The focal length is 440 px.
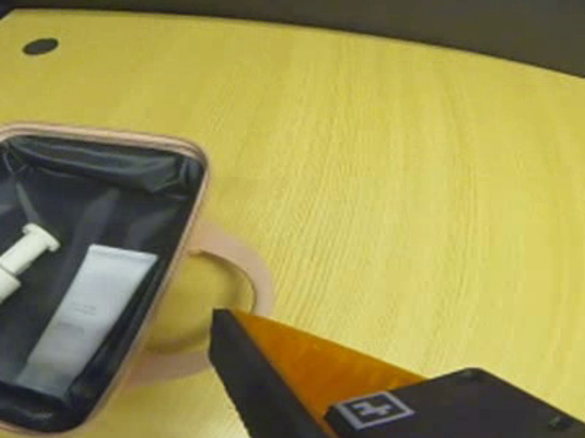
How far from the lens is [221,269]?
0.347 meters

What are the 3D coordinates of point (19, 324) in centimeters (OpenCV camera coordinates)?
(-19.8, 9.8, 28.0)

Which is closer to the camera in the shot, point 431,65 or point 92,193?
point 92,193

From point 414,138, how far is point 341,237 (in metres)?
0.170

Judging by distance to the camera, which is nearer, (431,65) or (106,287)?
(106,287)

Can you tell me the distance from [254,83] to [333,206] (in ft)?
0.632

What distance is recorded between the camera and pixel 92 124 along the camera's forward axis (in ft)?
1.362

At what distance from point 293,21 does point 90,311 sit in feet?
1.668

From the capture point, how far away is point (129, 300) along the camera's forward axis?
1.014 feet

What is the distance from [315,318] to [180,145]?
19.3 cm

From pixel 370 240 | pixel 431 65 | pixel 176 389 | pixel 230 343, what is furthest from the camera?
pixel 431 65

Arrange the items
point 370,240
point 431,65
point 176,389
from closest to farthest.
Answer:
1. point 176,389
2. point 370,240
3. point 431,65

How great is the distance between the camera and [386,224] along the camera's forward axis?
1.337ft

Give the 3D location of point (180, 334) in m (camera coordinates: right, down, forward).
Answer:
(-0.077, 0.098, 0.312)

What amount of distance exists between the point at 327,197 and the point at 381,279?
10.0 centimetres

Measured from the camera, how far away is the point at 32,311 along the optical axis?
11.38 inches

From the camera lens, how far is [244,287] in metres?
0.342

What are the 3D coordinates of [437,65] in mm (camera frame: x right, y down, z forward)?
(238, -224, 564)

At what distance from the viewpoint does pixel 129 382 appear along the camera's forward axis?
0.263 meters

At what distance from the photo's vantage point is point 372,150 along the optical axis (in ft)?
1.479

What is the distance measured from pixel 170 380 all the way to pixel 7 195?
0.243 metres

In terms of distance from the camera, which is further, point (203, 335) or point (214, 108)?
point (214, 108)

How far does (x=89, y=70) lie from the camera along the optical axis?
456 millimetres
